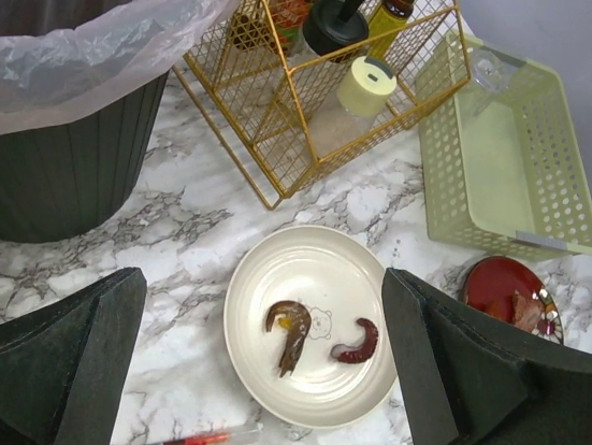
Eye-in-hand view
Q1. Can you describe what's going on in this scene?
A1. A cream plate with a small bear face printed on it sits between two dark gripper fingers, holding two curved brownish-red items that look like shrimp or toy seafood. Around it are a gold wire rack with bottles and jars, a pale green perforated basket, a dark red dish and a dark bin with a clear plastic liner.

Q2. Of point [463, 160] and point [1, 106], which is a longer way from the camera?
A2. point [463, 160]

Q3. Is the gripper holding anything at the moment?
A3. No, it looks open and empty.

Q4. Is point [247, 433] set back farther from the camera than point [457, 72]? Yes or no?
A4. No.

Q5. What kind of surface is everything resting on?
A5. A white and grey marble-patterned surface.

Q6. Quick one: depth of the plate at [311, 391]? [centimeters]
A6. 41.4

Q7. Tell me by how much point [336, 395] is farther from the camera than point [117, 126]. [centimeters]
A7. 17.9

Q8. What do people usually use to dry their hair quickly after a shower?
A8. A hair dryer.

